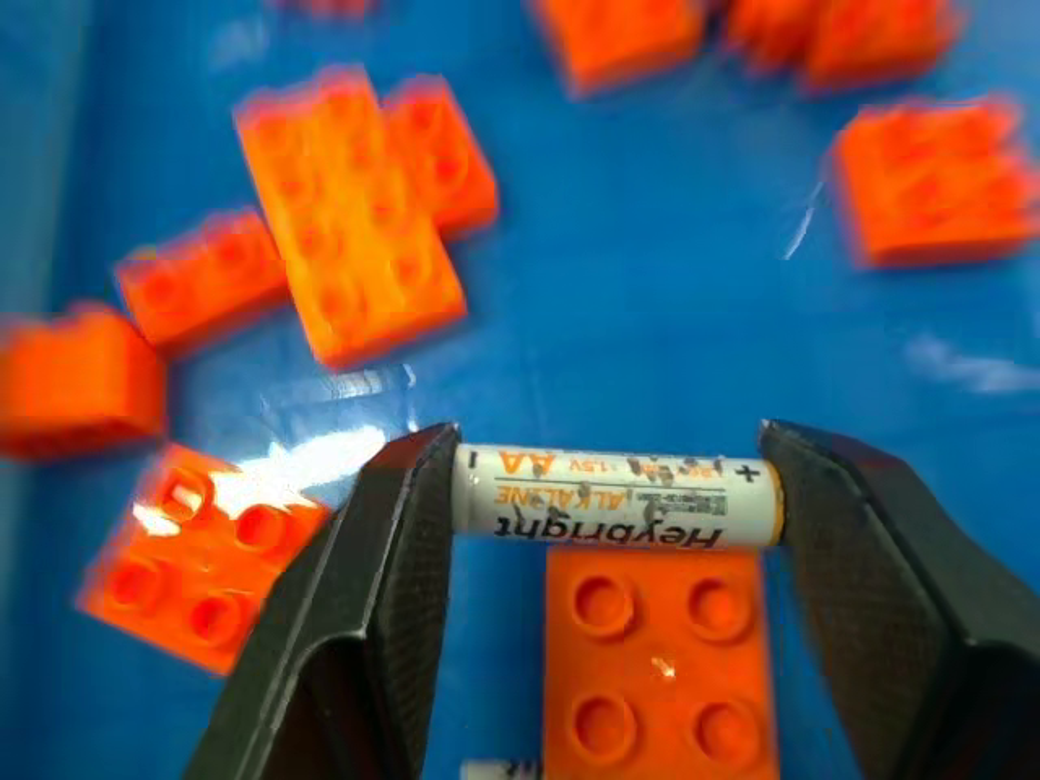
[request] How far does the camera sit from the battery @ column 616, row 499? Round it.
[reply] Somewhere near 4 inches.
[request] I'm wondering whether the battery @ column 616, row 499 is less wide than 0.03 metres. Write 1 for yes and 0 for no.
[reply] 1
